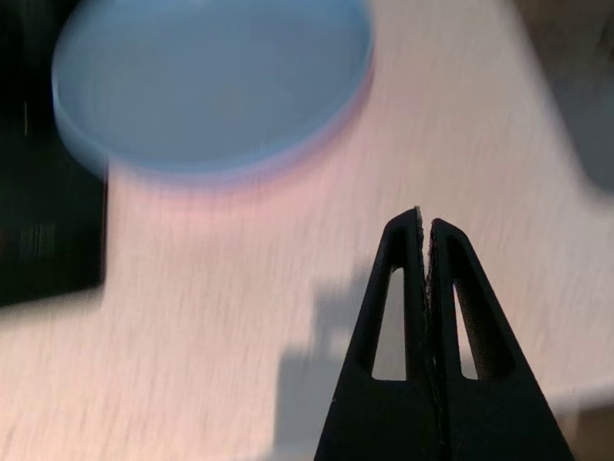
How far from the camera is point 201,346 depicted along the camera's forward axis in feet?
0.920

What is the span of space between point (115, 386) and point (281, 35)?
0.783 ft

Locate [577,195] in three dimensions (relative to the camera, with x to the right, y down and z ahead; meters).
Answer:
(0.156, -0.020, 0.274)

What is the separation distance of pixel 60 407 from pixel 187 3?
274mm

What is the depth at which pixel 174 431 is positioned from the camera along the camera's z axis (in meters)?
0.265

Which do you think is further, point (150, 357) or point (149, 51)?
point (149, 51)

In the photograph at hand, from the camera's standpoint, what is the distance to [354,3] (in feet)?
1.063

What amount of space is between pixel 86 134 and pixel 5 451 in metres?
0.175

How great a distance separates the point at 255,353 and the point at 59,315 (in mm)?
118

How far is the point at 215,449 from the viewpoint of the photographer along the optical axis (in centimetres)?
25.7

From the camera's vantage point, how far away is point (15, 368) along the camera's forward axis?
29.6 centimetres

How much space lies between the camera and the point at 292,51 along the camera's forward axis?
0.337 meters

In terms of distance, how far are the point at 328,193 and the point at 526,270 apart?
0.121m

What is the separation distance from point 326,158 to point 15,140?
8.24 inches

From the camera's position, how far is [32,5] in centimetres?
40.9

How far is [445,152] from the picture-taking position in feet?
0.989

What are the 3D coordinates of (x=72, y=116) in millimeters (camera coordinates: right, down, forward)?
(-134, -65, 314)

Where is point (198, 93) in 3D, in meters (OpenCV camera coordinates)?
(-0.066, -0.086, 0.333)

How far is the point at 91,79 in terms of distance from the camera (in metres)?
0.338
